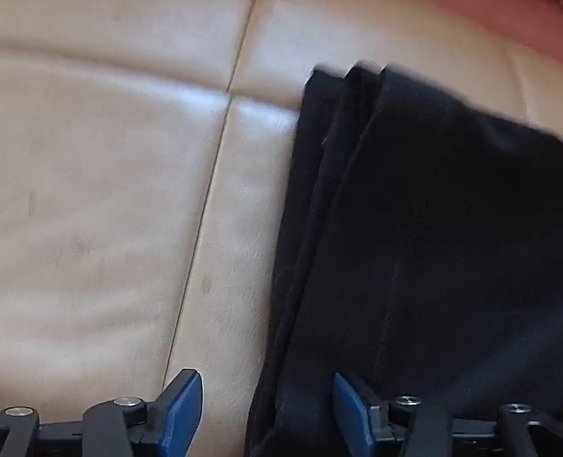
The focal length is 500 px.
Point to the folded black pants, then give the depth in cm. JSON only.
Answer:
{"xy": [463, 231], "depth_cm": 21.7}

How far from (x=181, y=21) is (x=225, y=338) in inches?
7.15

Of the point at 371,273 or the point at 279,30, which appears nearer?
the point at 371,273

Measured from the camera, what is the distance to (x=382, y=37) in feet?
1.011

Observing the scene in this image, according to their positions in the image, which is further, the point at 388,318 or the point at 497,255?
the point at 497,255

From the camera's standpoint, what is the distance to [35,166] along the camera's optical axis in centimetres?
20.0

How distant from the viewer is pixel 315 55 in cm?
27.8

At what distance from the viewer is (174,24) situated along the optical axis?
0.858 feet

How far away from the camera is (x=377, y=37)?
1.006 feet

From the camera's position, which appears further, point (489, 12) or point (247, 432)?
point (489, 12)

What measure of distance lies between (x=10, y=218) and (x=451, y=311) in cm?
19.0

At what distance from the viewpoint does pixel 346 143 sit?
21.3 cm

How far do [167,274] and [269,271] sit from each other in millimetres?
41

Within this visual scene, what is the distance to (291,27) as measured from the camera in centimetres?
28.7

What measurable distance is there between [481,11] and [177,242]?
323 mm

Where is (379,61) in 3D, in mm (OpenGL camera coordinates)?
(61, 105, -294)

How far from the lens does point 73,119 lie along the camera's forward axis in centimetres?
21.5

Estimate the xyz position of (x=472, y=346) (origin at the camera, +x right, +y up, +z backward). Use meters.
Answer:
(0.081, -0.049, -0.195)
